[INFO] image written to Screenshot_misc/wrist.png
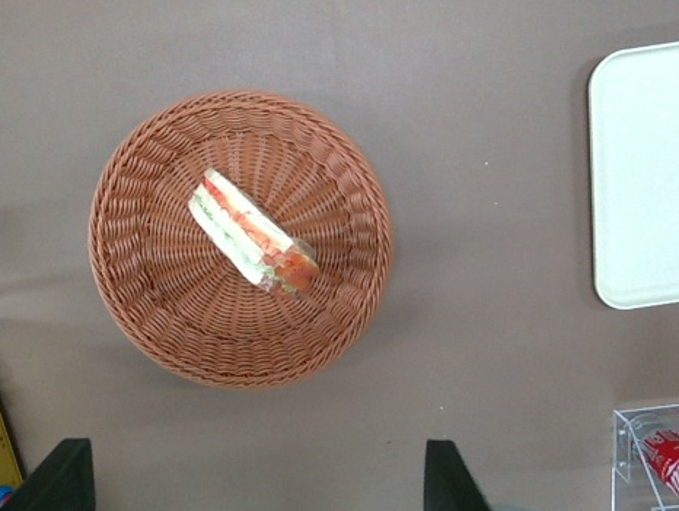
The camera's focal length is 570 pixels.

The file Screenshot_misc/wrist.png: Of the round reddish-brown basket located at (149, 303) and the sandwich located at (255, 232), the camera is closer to the sandwich.
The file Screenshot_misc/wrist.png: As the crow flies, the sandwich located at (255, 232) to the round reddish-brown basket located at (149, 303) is seventeen centimetres.
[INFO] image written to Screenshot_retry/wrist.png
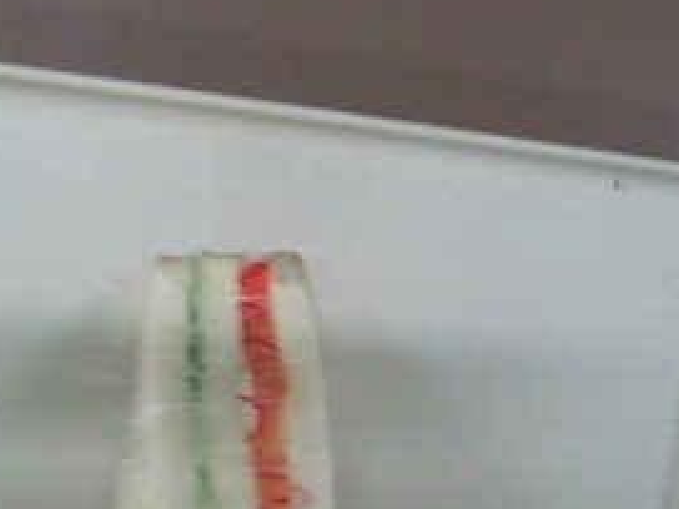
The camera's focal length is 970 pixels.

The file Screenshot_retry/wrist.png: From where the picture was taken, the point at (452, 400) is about thirty-three centimetres away.
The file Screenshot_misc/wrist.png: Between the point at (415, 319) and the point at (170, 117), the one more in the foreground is the point at (170, 117).
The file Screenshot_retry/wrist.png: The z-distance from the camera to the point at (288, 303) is twenty-eight centimetres.
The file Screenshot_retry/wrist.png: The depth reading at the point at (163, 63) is thirty centimetres.
